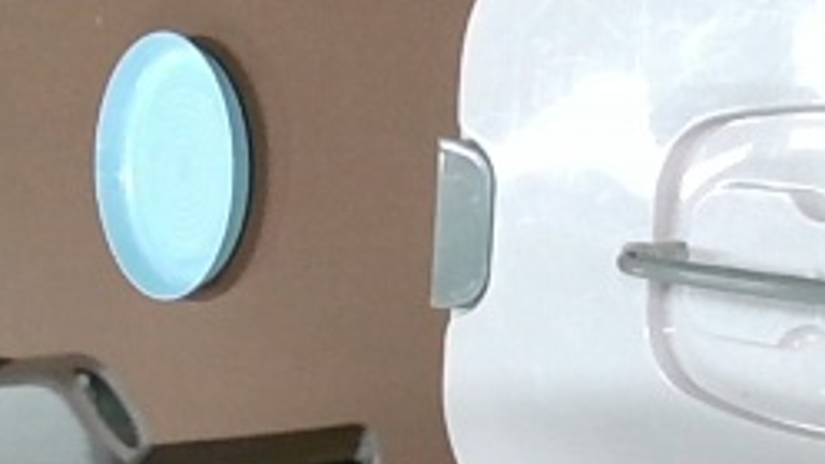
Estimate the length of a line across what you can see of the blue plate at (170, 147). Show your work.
Actual size: about 18.0 cm
Edges: (173, 34), (173, 296)
Size in the image = 296 - 34 = 262 px
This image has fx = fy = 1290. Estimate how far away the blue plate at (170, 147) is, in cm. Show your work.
Depth = focal length * actual size / size in the image = 1290 * 18.0 / 262 = 88.6 cm
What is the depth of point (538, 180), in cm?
45.3
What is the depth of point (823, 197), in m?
0.380
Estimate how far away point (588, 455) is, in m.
0.448
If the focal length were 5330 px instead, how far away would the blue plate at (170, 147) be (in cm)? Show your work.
Depth = focal length * actual size / size in the image = 5330 * 18.0 / 262 = 366.2 cm
